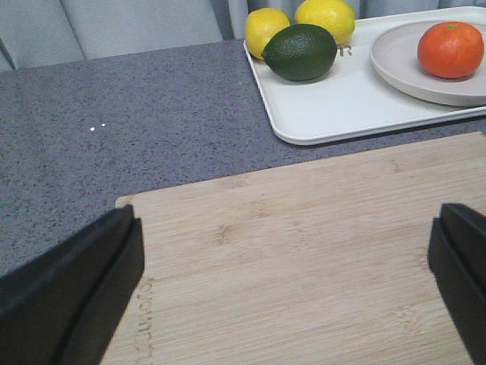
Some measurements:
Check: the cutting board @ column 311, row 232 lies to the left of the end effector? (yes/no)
no
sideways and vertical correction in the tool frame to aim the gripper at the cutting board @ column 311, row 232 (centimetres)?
Right by 2.2 centimetres; down by 10.4 centimetres.
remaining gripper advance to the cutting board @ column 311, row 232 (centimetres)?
Approximately 17.0 centimetres.
